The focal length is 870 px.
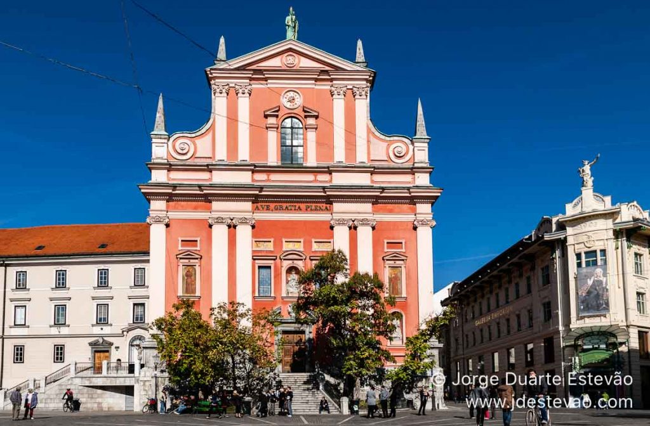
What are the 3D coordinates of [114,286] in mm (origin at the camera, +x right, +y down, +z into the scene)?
(-15543, 5462, 64562)

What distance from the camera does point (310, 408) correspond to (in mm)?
44531

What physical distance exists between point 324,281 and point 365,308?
2.64 m

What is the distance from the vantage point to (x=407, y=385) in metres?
46.5

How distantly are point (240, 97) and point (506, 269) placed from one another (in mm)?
23672

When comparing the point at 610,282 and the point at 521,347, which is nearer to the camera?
the point at 610,282

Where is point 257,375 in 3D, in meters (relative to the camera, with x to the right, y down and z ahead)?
(-3.40, 8.18, 43.91)

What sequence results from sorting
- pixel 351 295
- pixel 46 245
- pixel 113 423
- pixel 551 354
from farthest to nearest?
pixel 46 245
pixel 551 354
pixel 351 295
pixel 113 423

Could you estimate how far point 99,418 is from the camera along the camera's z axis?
127 ft

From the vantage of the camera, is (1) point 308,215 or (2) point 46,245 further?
(2) point 46,245

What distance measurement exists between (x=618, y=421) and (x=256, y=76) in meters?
29.6

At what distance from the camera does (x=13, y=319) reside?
6406cm

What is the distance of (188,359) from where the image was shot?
4353 cm

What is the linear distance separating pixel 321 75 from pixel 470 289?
28.3 m

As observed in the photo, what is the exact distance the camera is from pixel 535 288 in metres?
57.8

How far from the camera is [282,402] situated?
42.0 metres

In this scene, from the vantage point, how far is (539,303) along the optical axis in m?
56.9

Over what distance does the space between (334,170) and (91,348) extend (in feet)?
78.8

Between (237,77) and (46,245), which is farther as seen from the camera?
(46,245)

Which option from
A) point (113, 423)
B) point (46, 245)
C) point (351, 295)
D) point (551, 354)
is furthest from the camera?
point (46, 245)

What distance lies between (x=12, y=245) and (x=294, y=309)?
31.4 meters

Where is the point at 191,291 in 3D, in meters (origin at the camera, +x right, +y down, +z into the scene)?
(-7.65, 4.49, 50.06)

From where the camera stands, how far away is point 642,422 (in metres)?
32.6
